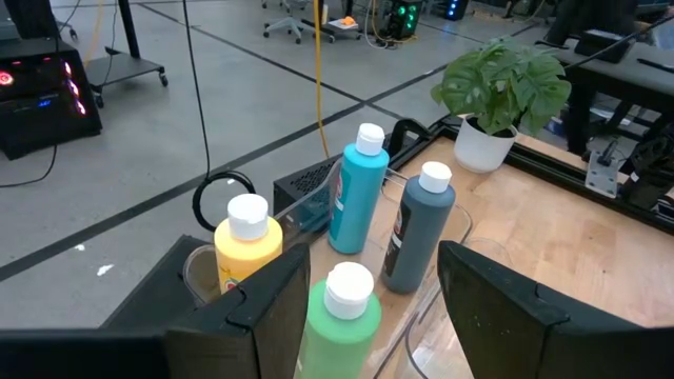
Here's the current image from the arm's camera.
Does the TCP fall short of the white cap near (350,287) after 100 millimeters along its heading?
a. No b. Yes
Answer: a. No
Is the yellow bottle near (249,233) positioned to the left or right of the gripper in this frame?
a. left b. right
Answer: a. left
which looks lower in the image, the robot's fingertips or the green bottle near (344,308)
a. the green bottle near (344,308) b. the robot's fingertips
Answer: a. the green bottle near (344,308)
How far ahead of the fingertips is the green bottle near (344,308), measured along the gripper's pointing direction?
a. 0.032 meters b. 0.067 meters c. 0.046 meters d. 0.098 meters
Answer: b. 0.067 meters
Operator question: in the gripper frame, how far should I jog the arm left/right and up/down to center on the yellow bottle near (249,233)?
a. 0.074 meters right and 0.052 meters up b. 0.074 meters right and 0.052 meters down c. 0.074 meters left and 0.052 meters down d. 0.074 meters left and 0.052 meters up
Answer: c. 0.074 meters left and 0.052 meters down
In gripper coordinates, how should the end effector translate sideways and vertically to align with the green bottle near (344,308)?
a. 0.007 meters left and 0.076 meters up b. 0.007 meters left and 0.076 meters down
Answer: b. 0.007 meters left and 0.076 meters down
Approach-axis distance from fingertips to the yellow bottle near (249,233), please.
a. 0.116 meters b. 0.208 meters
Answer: a. 0.116 meters
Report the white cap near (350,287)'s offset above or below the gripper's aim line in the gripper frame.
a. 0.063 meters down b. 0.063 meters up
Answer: a. 0.063 meters down
